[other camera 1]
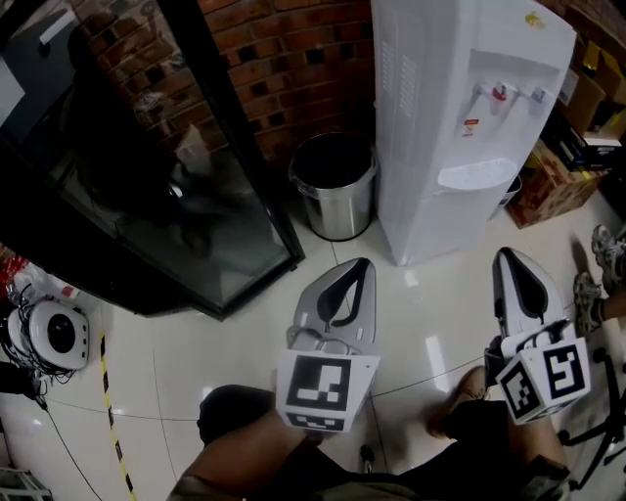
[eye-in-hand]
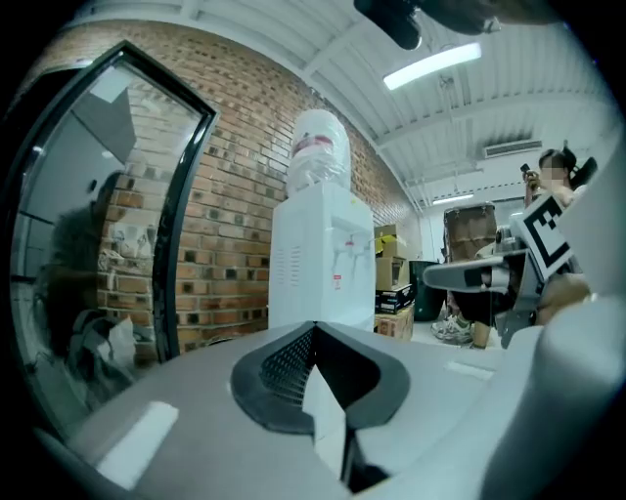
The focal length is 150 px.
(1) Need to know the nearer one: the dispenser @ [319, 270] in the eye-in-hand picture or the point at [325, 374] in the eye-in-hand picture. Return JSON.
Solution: {"value": "point at [325, 374] in the eye-in-hand picture"}
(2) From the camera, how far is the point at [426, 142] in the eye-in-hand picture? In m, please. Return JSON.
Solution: {"value_m": 2.18}
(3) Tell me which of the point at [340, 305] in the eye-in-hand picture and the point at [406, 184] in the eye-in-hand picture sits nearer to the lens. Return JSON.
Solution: {"value": "point at [340, 305] in the eye-in-hand picture"}
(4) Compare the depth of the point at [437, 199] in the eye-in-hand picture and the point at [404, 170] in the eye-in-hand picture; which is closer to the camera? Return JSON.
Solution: {"value": "point at [404, 170] in the eye-in-hand picture"}
